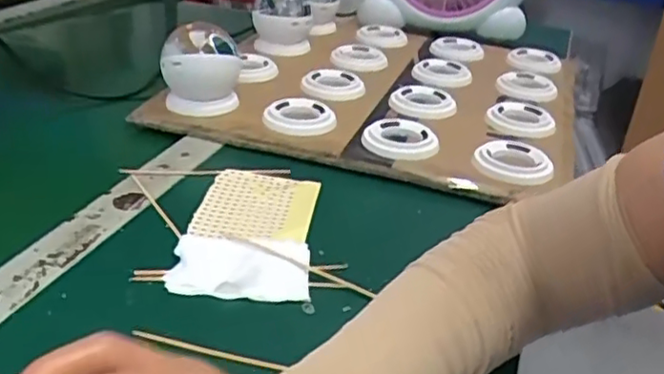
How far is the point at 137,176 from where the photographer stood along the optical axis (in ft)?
1.86

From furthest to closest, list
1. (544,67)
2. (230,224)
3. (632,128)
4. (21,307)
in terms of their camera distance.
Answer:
(632,128) → (544,67) → (230,224) → (21,307)

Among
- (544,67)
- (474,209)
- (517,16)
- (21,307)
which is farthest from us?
(517,16)

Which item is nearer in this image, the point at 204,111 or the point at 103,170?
the point at 204,111

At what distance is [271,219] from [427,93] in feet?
1.00

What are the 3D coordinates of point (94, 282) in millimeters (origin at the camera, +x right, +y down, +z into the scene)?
(-156, 63, 433)

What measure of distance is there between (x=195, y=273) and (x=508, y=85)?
1.720 ft

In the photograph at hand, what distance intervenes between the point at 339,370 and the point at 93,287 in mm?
216

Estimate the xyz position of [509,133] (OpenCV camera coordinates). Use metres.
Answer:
(0.185, -0.056, 0.683)

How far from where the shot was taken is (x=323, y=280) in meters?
0.46

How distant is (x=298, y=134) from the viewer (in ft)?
2.12

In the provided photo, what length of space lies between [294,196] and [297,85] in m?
0.33

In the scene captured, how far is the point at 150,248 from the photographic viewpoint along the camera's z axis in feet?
1.54

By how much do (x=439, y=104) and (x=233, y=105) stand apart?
0.741 ft

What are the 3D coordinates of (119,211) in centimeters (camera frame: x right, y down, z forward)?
(-16.9, 1.9, 52.4)

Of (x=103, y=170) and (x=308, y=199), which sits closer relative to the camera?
(x=308, y=199)

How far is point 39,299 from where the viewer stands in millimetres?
422

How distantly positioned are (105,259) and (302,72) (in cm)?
46.6

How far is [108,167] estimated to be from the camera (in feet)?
3.18

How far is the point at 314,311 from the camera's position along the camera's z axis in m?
0.43

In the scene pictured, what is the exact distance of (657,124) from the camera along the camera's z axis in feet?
8.57

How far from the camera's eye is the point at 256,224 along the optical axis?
1.704 ft

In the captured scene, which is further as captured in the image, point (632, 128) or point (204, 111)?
point (632, 128)
